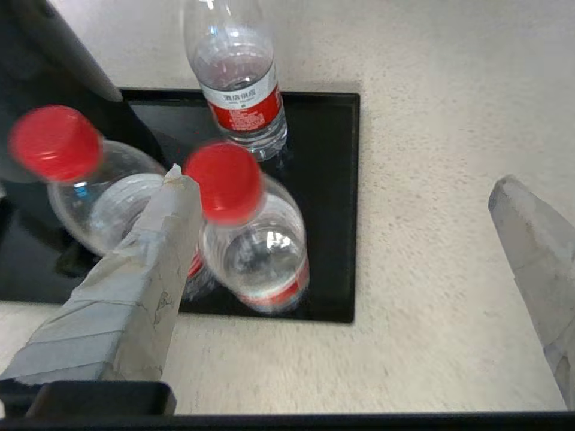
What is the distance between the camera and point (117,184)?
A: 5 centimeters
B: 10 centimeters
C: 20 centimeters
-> C
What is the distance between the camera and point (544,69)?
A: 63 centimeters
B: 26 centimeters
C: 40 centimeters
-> C
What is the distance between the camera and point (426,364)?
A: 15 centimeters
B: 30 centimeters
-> B
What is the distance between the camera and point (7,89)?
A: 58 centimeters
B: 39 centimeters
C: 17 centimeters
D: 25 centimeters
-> D
